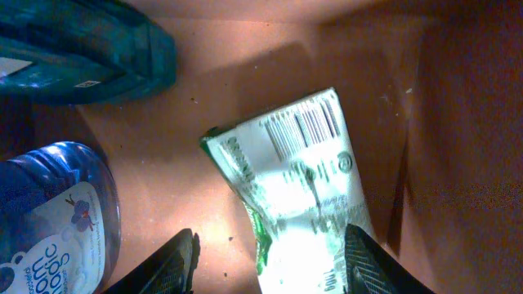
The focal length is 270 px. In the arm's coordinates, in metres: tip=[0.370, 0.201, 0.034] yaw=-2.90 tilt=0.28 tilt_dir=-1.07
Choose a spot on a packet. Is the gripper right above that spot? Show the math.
Packet: at (298, 180)
Going straight down, the gripper lands at: (260, 228)
Offset right in the picture ~ 0.014 m
Offset up in the picture ~ 0.021 m
Picture right, in the arm's axes = (cos(yaw), sin(yaw)) = (cos(-2.90), sin(-2.90)) = (-0.971, -0.239)
Picture up, in the arm's axes = (-sin(yaw), cos(yaw)) = (0.239, -0.971)
Move = offset right * picture right + offset up * picture up = 0.014 * (-0.971, -0.239) + 0.021 * (0.239, -0.971) = (-0.009, -0.024) m
Target = tip + move = (0.370, 0.201) + (-0.009, -0.024) = (0.361, 0.177) m
Distance to move = sqrt((-0.009)**2 + (-0.024)**2) = 0.026 m
Lined up (within 0.02 m)? 0.026 >= 0.02, so no
